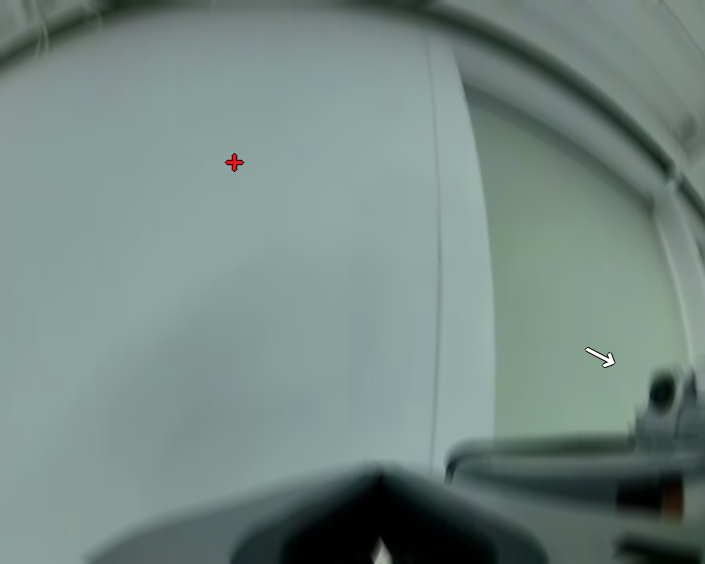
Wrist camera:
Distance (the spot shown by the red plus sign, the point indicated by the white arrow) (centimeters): 109.9
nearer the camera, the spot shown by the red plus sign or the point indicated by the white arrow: spot shown by the red plus sign
